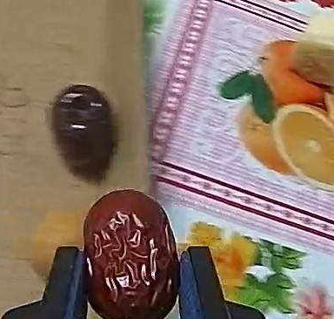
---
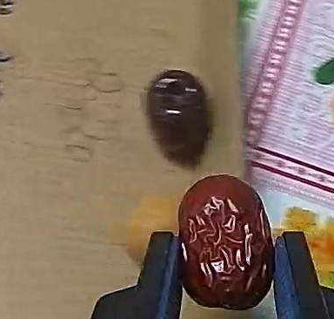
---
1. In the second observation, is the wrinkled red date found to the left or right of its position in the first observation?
right
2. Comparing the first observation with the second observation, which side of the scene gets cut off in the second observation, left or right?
right
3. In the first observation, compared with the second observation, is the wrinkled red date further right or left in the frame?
left
